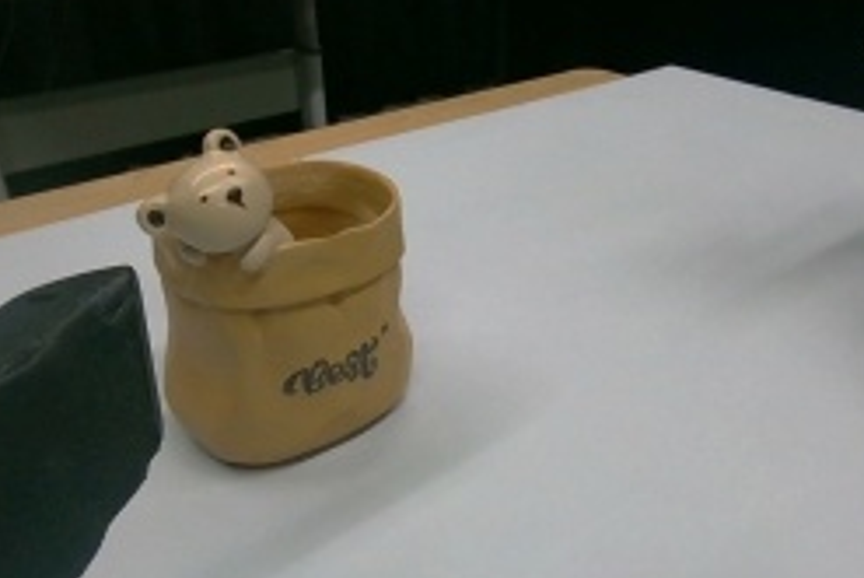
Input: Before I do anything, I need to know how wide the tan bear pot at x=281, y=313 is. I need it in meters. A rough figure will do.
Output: roughly 0.07 meters
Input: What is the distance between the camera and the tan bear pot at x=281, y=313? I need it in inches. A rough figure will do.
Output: roughly 9 inches
